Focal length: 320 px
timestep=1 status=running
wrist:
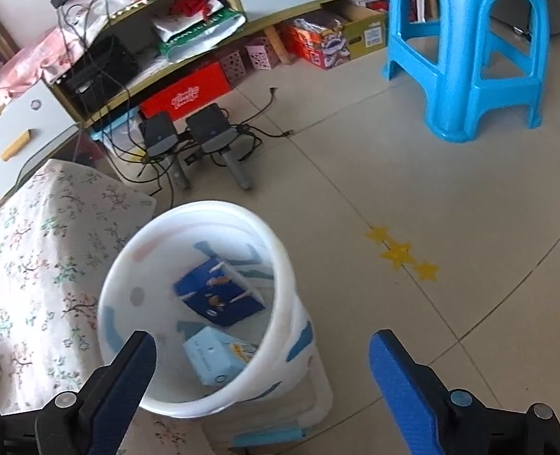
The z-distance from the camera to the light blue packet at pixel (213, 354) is 273 mm.
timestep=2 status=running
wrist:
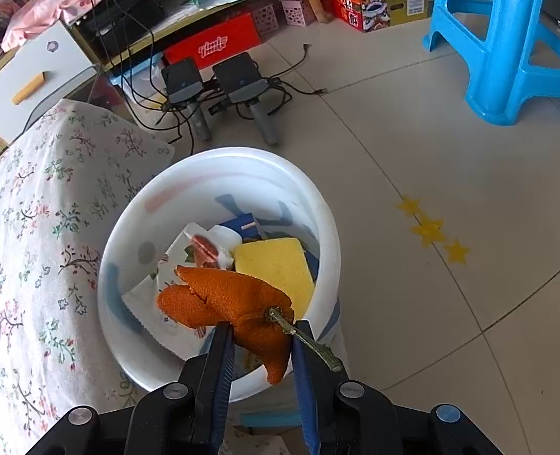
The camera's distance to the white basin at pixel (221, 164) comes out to 254 mm.
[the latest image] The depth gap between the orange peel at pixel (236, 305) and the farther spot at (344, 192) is 457 mm.
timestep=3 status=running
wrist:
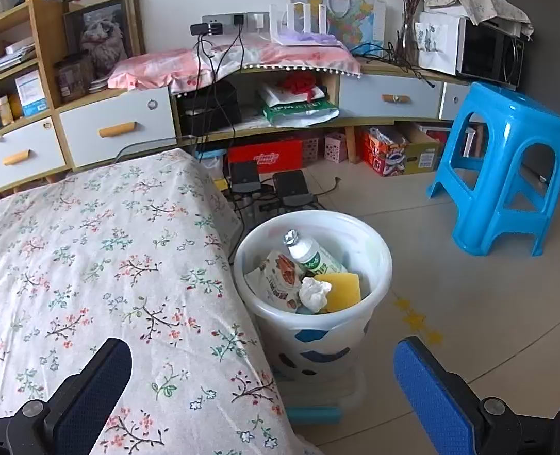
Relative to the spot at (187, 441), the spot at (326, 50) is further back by 796 mm.
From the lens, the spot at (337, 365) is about 396 mm away.
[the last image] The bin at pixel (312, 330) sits 326 mm from the camera.
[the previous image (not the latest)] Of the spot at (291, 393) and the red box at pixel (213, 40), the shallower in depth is the spot at (291, 393).
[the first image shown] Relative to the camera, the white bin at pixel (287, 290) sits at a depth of 221 mm.
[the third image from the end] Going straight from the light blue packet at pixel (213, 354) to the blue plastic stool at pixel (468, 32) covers 701 mm.
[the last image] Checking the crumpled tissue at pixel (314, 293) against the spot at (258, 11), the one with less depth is the crumpled tissue at pixel (314, 293).
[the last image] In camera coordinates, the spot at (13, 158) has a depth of 779 mm.
